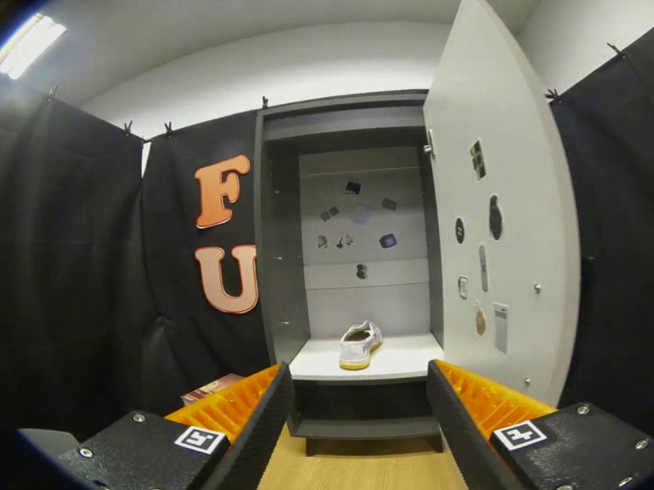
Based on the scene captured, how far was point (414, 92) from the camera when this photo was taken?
3.259 ft

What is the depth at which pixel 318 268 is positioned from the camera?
864 millimetres

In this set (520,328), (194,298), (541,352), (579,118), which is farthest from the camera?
(194,298)

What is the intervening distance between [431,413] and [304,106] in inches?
34.38

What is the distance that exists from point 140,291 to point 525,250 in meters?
1.32

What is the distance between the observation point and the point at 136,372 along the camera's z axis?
92.9 centimetres

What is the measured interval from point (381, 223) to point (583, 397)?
1.10m

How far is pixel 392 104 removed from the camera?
55.5 cm

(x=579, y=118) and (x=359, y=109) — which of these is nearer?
(x=359, y=109)

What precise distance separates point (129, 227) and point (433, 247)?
4.018 feet

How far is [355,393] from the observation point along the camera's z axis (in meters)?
0.75

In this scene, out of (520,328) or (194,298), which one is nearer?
(520,328)

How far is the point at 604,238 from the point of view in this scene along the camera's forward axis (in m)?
0.66

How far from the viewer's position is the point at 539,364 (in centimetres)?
18.4

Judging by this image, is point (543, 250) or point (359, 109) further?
point (359, 109)

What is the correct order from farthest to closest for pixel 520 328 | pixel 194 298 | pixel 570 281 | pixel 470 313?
1. pixel 194 298
2. pixel 470 313
3. pixel 520 328
4. pixel 570 281

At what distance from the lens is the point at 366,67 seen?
119.9 centimetres

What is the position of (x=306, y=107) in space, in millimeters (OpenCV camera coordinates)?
(-52, -337, 569)

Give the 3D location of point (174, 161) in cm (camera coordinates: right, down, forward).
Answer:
(-73.6, -44.6, 121.5)

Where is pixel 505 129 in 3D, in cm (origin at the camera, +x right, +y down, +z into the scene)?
(17.0, -13.1, 22.9)

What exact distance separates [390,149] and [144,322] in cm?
123.0

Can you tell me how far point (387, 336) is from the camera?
78.5cm

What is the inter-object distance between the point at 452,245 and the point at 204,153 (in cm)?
115.6
